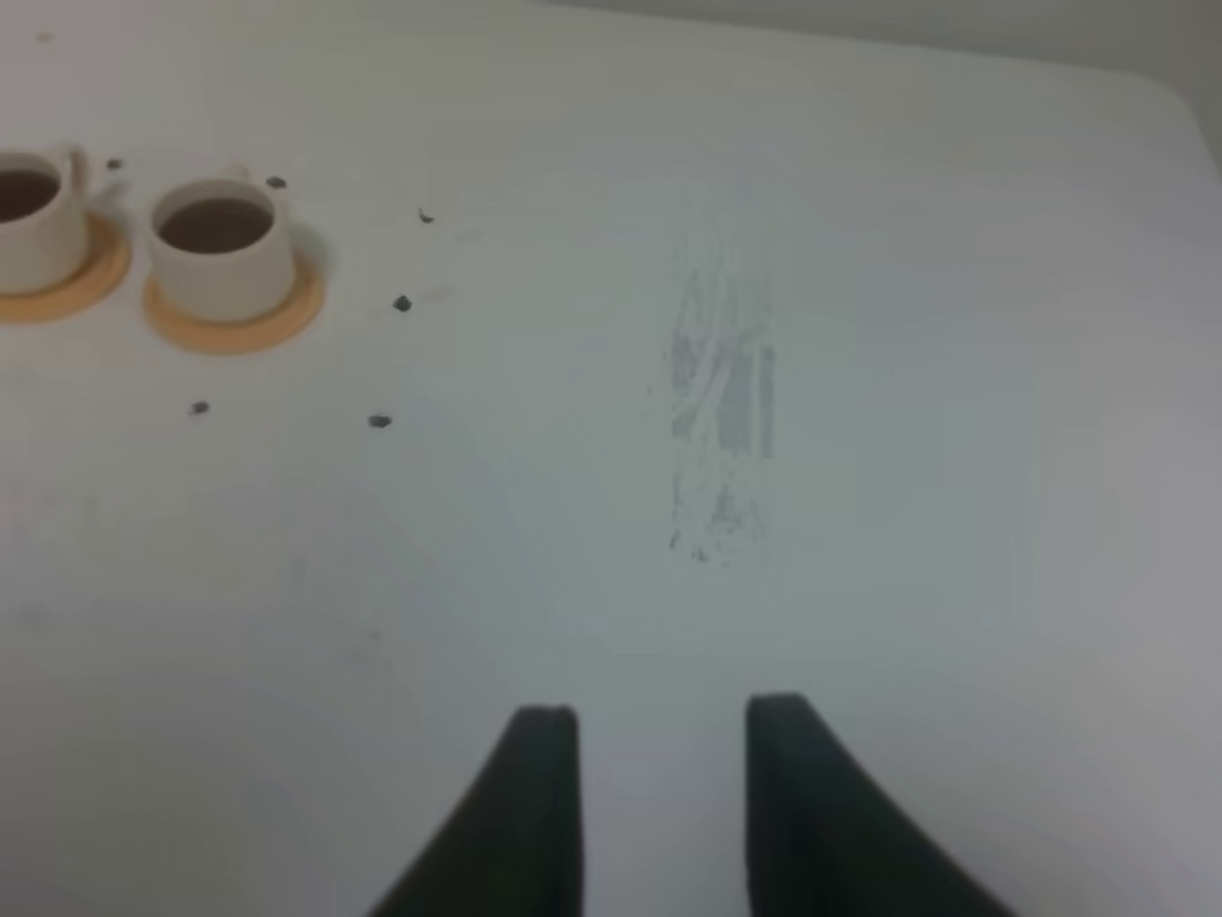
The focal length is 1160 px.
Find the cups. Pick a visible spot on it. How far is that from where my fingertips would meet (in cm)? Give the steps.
Where the fingertips would meet: pixel (639, 750), depth ≈ 12.0 cm
Cups: pixel (216, 245), depth ≈ 50.2 cm
Ahead = object depth − fingertip depth = 50.2 − 12.0 = 38.2 cm
Right of the fingertips ≈ -17.3 cm
Down from the fingertips ≈ -12.2 cm
Total distance = √(ahead² + right² + down²) = √(38.2² + (-17.3)² + (-12.2)²) = 43.7 cm
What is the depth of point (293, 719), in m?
0.383
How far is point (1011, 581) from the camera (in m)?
0.443
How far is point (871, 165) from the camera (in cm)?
61.6
